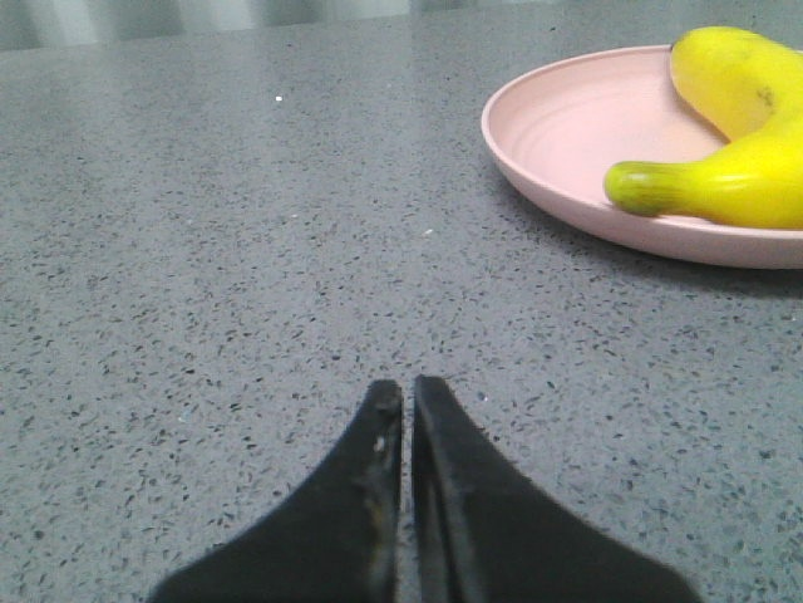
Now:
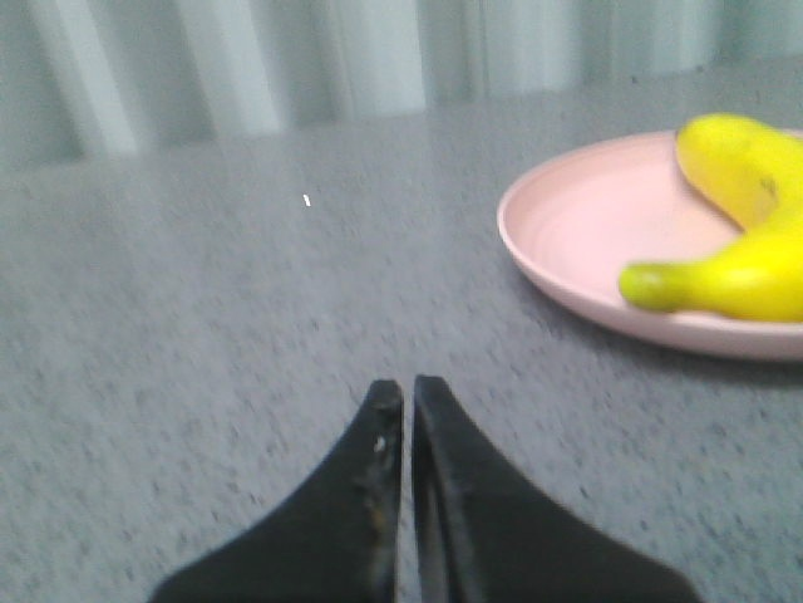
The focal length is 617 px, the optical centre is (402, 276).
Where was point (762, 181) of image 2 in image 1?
[758, 91]
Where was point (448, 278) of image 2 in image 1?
[425, 181]
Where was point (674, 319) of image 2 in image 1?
[658, 223]
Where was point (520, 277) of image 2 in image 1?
[500, 179]
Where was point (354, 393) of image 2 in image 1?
[321, 288]
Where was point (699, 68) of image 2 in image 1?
out of view
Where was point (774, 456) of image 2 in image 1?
[746, 360]
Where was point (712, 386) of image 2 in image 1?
[687, 293]
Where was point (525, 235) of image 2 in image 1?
[508, 139]
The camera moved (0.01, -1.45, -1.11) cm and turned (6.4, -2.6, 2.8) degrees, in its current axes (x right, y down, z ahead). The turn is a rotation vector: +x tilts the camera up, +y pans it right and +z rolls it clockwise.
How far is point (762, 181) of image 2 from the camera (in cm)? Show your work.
In image 1: (758, 91)
Lens distortion: small
Corrected for the turn = (758, 91) rotated by (-6.4, 2.6, -2.8) degrees = (778, 142)
Shift in y = 142 - 181 = -39 px
Pixels from centre = 142 - 276 = -134 px
Depth = (focal length · move down - pixels from centre · move ahead) / shift = (617 · (-1.45) - (-134) · (-1.11)) / (-39) = (-894.65 - 148.74) / (-39) = -1043.39 / (-39) = 26.8 cm
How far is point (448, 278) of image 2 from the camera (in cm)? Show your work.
In image 1: (425, 181)
Lens distortion: small
Corrected for the turn = (425, 181) rotated by (-6.4, 2.6, -2.8) degrees = (450, 249)
Shift in y = 249 - 278 = -29 px
Pixels from centre = 249 - 276 = -27 px
Depth = (focal length · move down - pixels from centre · move ahead) / shift = (617 · (-1.45) - (-27) · (-1.11)) / (-29) = (-894.65 - 29.97) / (-29) = -924.62 / (-29) = 31.9 cm
